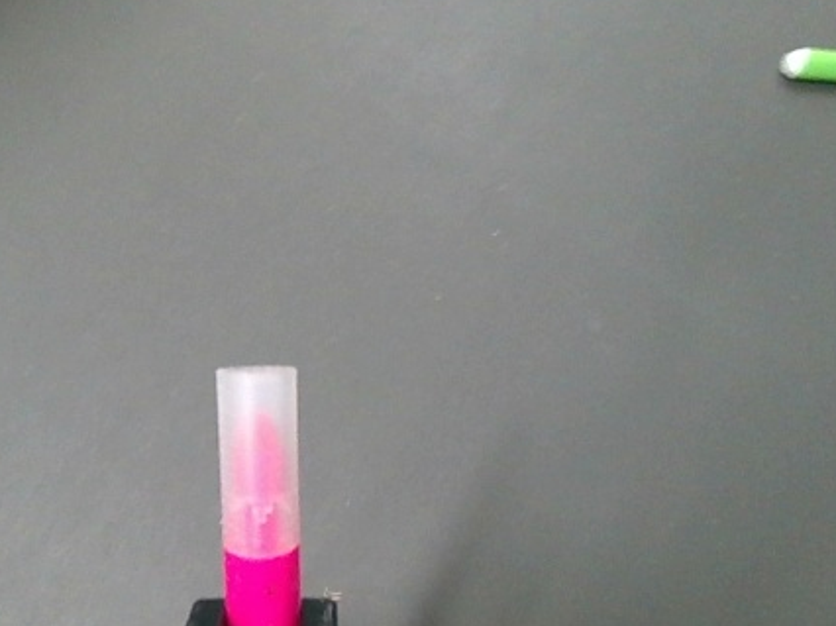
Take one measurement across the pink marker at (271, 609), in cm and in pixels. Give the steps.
True size ~ 1.4 cm
Opposite edges: (226, 611), (297, 609)
Apparent size = sqrt((297 - 226)**2 + (611 - 609)**2) = 71 px
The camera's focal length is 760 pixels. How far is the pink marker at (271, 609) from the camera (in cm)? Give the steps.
Distance from the camera = focal length * true size / apparent size = 760 * 1.4 / 71 = 15.0 cm
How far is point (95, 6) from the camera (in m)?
0.446
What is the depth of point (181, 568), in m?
0.352
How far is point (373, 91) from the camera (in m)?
0.434
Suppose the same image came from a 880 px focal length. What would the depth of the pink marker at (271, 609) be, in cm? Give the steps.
Distance from the camera = focal length * true size / apparent size = 880 * 1.4 / 71 = 17.4 cm
